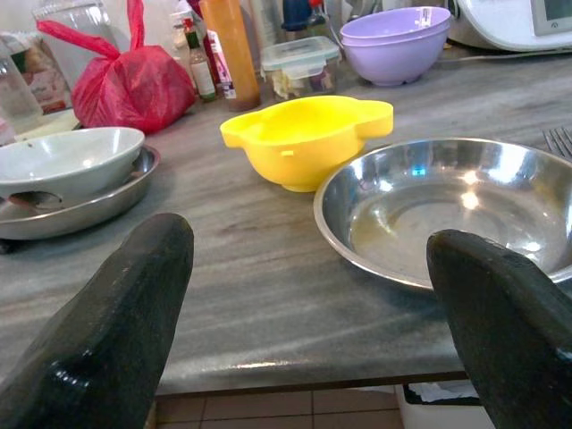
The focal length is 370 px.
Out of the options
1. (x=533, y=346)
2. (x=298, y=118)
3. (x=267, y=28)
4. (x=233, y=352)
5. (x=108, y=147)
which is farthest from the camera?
(x=267, y=28)

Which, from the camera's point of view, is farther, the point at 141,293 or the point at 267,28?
the point at 267,28

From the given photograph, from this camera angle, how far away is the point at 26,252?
0.31 meters

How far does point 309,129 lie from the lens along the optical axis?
336 mm

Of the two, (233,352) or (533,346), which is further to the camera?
(233,352)

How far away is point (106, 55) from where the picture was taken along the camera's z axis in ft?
1.68

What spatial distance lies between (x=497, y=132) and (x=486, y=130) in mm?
11

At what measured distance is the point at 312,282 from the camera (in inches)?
8.48

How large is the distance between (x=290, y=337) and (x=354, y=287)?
0.152 ft

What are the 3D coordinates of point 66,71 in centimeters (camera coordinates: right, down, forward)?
(-42.5, -27.0, 68.5)

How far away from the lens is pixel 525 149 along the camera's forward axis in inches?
9.14

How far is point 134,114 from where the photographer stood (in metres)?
0.49

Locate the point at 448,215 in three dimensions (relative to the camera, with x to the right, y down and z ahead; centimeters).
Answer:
(10.4, 0.2, 23.7)

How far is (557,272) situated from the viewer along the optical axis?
6.41 inches

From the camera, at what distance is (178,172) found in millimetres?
386

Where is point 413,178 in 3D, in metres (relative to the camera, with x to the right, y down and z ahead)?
(0.091, -0.025, 0.265)

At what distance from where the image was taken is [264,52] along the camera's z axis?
547mm

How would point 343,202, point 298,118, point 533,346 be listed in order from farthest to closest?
point 298,118
point 343,202
point 533,346

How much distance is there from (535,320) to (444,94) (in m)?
0.43

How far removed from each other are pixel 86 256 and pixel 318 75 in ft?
1.20

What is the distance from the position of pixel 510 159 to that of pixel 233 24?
379 millimetres

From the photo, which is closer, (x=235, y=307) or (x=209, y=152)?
(x=235, y=307)

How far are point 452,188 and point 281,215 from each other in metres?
0.12
